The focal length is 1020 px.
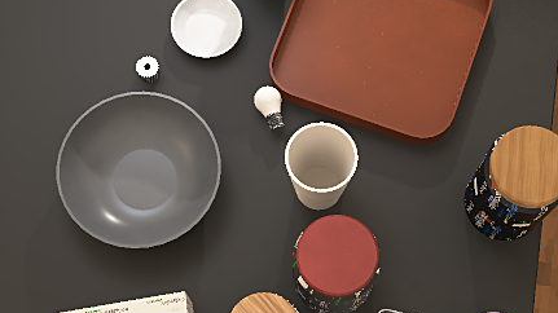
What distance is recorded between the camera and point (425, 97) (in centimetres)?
115.0

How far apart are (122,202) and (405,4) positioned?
0.40 m

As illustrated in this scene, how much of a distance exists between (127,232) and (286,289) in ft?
0.59

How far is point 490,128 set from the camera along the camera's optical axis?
1141mm

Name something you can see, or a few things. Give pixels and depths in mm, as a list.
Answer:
- tray (381,36): 1173 mm
- gear (148,69): 1166 mm
- bulb (269,106): 1125 mm

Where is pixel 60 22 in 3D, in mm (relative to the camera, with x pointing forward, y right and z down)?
(1186, -249, -152)

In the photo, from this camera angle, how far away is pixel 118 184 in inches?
44.24

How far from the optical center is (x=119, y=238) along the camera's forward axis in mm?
1083

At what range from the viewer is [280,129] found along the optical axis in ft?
3.72

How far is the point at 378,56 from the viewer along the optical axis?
1165mm

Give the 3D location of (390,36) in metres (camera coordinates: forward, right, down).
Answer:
(1.172, 0.128, -0.138)

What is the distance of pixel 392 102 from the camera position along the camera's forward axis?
3.768ft

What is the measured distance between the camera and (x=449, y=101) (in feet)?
3.77
